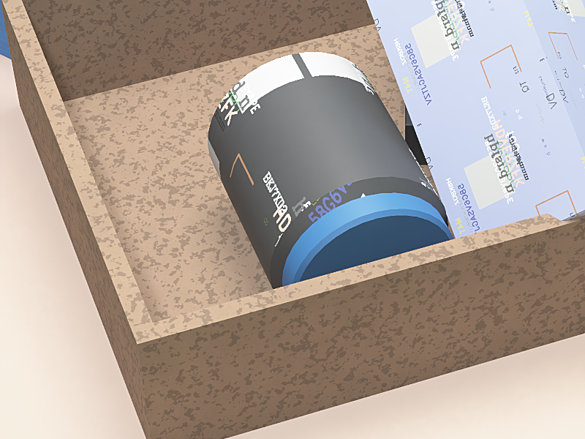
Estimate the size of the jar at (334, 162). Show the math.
Real size: about 8.4 cm
Edges: (236, 210), (399, 132)
Size in the image = sqrt((399 - 236)^2 + (210 - 132)^2) = 181 px
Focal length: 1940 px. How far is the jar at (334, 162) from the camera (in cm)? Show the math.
Distance = focal length * real size / size in the image = 1940 * 8.4 / 181 = 90.0 cm
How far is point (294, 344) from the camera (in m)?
0.840
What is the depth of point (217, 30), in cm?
103.9
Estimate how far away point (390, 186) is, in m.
0.858
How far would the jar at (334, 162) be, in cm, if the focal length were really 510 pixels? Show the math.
Distance = focal length * real size / size in the image = 510 * 8.4 / 181 = 23.7 cm
